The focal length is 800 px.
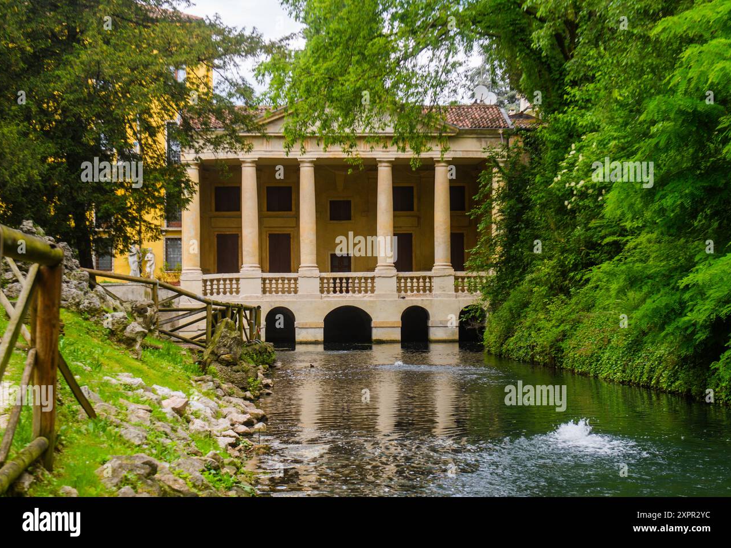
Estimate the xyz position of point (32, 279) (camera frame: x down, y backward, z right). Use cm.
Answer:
(4, -549, -228)

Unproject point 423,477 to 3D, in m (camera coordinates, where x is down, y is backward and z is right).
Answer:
(2.28, -9.00, 0.65)

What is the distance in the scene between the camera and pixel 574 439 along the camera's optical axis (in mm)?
11348

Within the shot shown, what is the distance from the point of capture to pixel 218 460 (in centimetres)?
867

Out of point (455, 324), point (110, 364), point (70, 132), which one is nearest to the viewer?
point (110, 364)

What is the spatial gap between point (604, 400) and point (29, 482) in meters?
12.2

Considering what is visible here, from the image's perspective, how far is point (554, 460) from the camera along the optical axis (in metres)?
9.90

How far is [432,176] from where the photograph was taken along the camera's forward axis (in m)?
50.2

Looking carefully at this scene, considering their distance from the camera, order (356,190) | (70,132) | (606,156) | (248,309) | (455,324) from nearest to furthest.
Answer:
(606,156) → (70,132) → (248,309) → (455,324) → (356,190)

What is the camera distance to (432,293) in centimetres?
4159

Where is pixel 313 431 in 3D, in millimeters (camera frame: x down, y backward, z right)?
(2396, -12204, -794)

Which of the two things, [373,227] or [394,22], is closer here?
[394,22]

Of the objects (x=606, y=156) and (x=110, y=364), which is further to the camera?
(x=606, y=156)

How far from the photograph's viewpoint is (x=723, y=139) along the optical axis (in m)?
12.6

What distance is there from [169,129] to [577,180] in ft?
40.6

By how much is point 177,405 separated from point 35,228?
5959 mm

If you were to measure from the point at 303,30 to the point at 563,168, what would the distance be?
31.2 feet

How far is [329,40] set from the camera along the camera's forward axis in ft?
77.6

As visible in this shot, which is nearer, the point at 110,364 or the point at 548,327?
the point at 110,364

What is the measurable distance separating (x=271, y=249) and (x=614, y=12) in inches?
1430

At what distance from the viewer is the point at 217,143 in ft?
86.0

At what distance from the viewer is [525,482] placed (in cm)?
871

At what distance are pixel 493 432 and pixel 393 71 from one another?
14.2 meters
